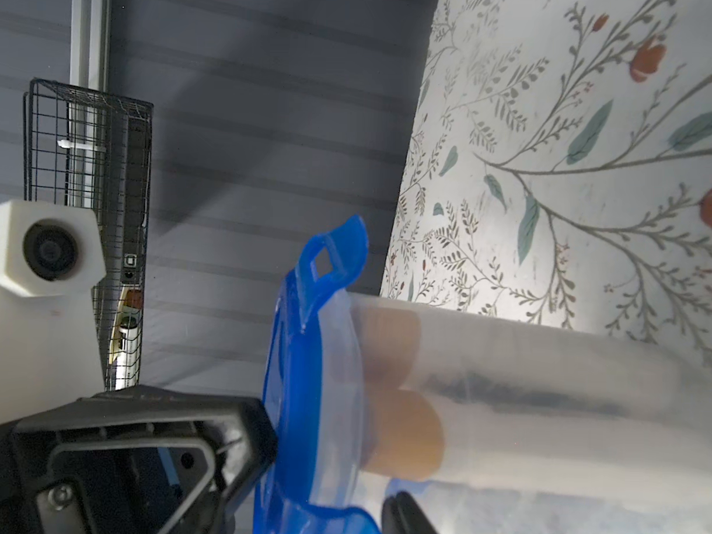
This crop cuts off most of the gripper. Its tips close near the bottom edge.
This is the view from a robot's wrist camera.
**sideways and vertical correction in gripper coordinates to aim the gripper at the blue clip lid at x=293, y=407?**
The sideways and vertical offset from the gripper's axis to the blue clip lid at x=293, y=407 is 0.004 m to the left and 0.021 m up.

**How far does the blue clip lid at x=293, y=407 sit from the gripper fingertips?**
Straight-line range from the fingertips to the blue clip lid at x=293, y=407: 0.024 m.

